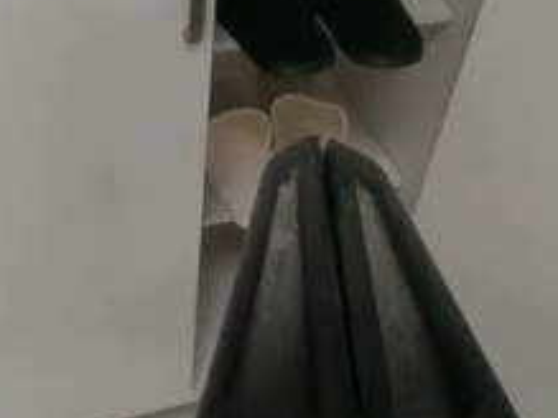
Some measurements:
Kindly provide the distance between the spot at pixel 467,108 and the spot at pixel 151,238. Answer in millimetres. Estimated: 327 mm.
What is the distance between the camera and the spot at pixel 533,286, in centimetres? I'd say 89.5 cm.
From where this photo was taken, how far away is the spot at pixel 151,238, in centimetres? I'd say 75.1 cm.
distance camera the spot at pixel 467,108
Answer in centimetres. About 81.2 cm from the camera.
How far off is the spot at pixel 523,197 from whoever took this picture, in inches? 32.8 in.
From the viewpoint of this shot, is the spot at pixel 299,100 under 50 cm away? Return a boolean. false
